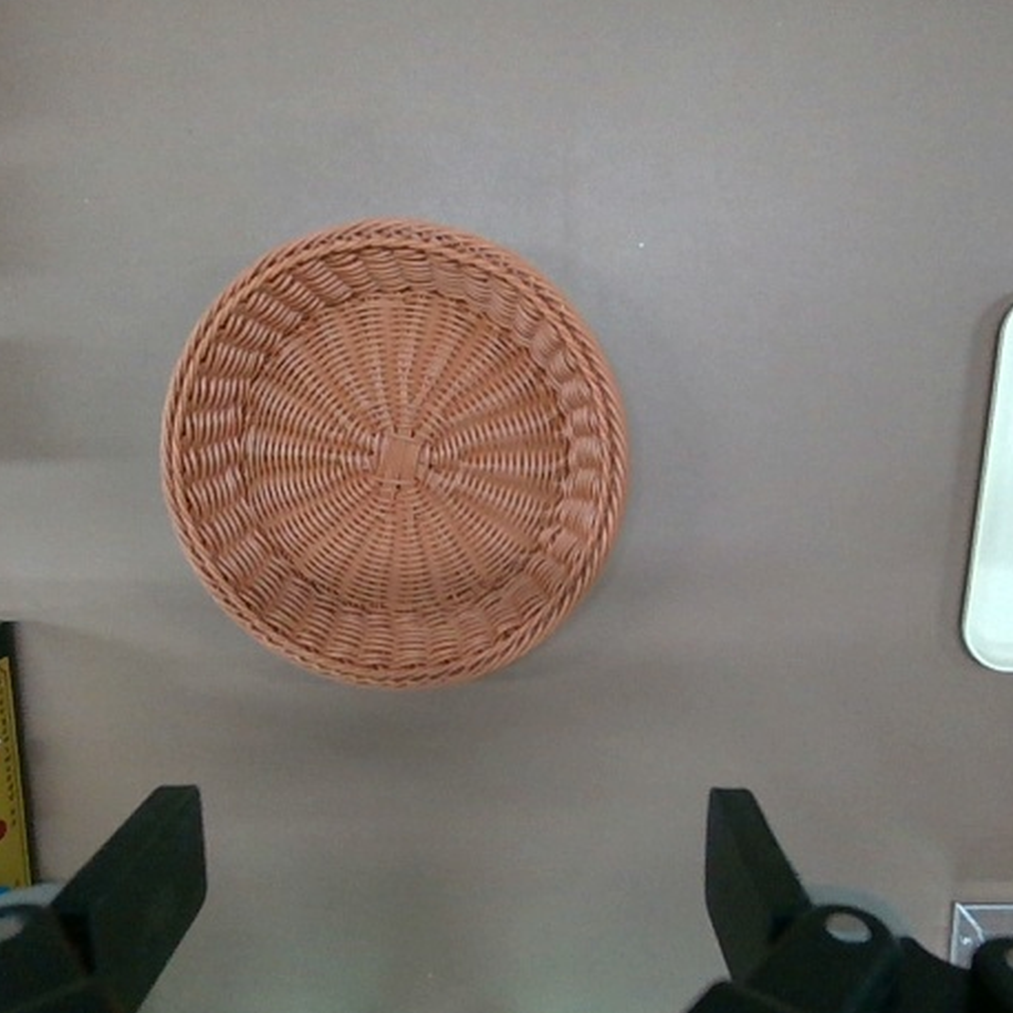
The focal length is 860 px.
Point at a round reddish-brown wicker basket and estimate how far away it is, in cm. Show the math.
Location: (394, 436)
Opposite edges: (395, 222), (395, 686)
Size in pixels = 686 - 222 = 464 px
Physical size ≈ 29.1 cm
Depth = focal length · physical size / size in pixels = 860 · 29.1 / 464 = 53.9 cm
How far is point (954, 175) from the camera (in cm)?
55.5
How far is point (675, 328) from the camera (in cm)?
57.3
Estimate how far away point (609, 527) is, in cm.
54.0
